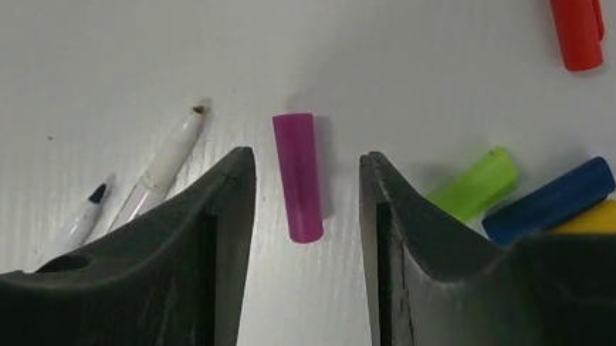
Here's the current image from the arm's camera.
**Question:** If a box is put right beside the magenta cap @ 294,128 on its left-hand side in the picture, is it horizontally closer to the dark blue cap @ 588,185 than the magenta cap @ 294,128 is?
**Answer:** no

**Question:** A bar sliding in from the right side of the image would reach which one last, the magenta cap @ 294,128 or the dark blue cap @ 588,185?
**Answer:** the magenta cap

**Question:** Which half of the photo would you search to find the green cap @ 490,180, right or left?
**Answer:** right

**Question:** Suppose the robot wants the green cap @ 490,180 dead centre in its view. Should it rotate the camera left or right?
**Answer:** right

